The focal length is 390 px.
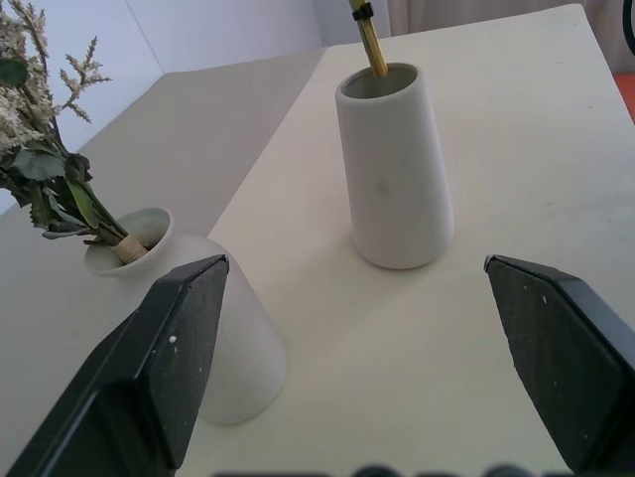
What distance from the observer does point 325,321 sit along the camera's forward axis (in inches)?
11.67

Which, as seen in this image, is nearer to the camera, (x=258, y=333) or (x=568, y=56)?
(x=258, y=333)

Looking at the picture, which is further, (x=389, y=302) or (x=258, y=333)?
(x=389, y=302)

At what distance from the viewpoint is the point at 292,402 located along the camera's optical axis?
0.260m

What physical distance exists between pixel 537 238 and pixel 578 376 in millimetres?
261

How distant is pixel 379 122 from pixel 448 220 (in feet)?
0.357

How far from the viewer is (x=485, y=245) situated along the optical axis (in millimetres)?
304

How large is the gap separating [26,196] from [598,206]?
36.4 centimetres

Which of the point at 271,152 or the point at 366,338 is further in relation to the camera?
the point at 271,152

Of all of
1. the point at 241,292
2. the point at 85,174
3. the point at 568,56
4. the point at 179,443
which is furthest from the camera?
the point at 568,56

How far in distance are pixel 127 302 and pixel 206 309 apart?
4.59 inches

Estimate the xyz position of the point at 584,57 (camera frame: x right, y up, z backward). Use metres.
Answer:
(0.319, 0.221, -0.465)

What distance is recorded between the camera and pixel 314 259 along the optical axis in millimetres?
345

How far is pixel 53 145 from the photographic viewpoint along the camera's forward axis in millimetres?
161

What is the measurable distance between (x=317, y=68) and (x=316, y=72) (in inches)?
0.55

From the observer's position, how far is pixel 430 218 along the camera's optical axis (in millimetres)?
278

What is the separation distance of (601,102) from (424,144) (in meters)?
0.277

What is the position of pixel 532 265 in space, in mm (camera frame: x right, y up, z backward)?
(48, -6, -88)

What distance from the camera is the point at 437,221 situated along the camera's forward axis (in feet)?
0.932

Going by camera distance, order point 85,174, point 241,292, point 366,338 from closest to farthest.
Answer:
point 85,174 → point 241,292 → point 366,338

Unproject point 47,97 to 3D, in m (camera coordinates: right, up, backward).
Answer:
(-0.111, 0.058, -0.158)

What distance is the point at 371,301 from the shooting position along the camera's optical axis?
0.976 feet

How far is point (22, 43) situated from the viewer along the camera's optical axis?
158mm
